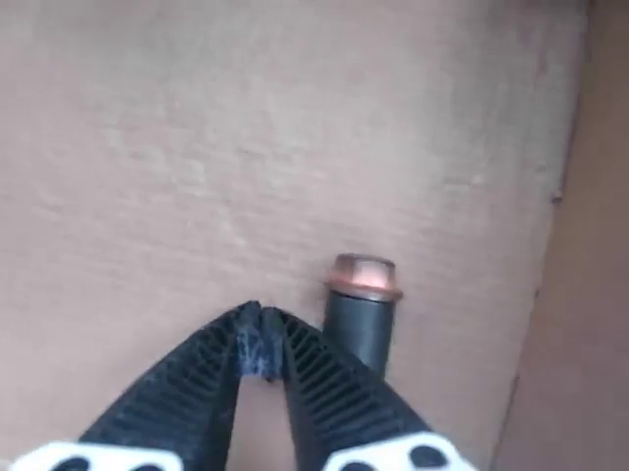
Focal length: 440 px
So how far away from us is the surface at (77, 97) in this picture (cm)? 15.3
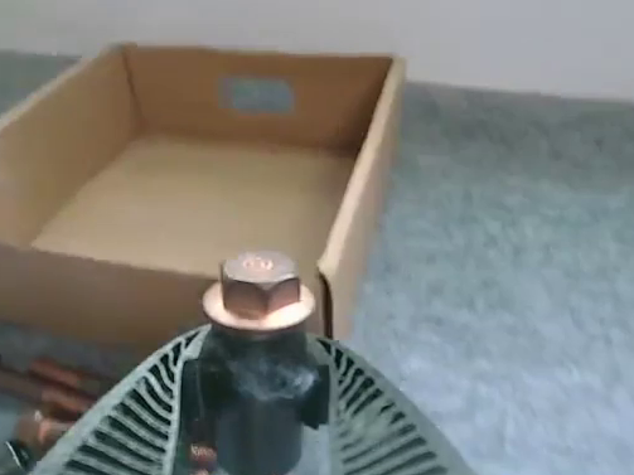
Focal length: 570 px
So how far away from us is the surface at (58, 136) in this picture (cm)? 31.7
